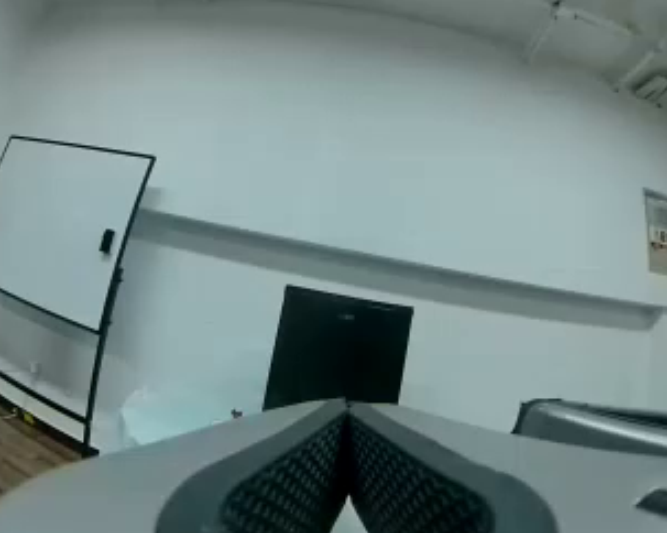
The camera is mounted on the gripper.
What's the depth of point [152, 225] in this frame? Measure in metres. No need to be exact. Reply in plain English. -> That's 1.7 m.
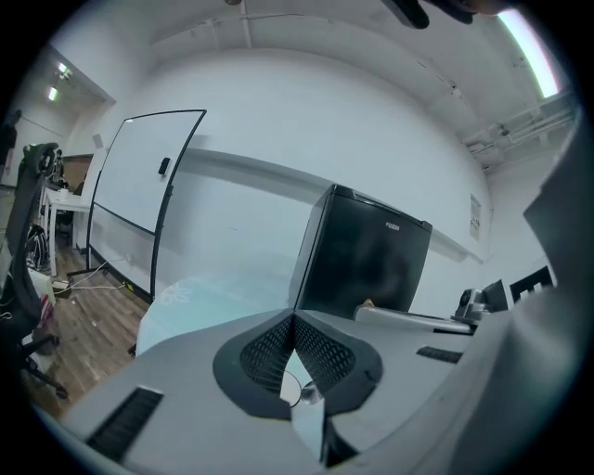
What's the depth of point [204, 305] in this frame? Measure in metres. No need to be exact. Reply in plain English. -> That's 0.4 m.
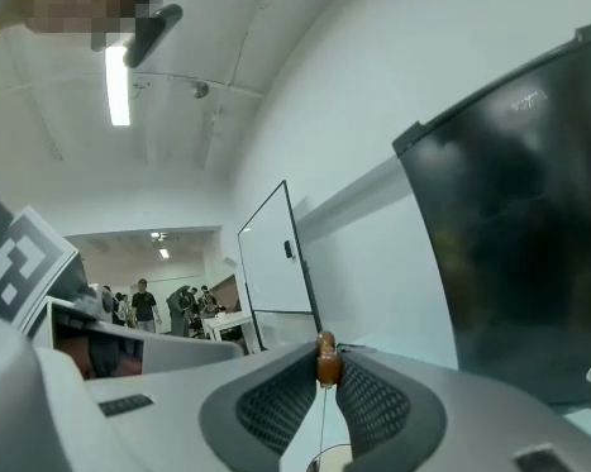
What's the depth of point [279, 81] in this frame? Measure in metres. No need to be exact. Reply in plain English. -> That's 1.6 m.
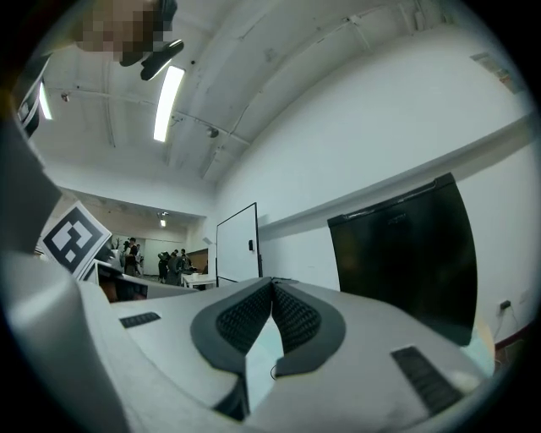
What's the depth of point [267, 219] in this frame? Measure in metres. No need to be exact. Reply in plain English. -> That's 1.4 m.
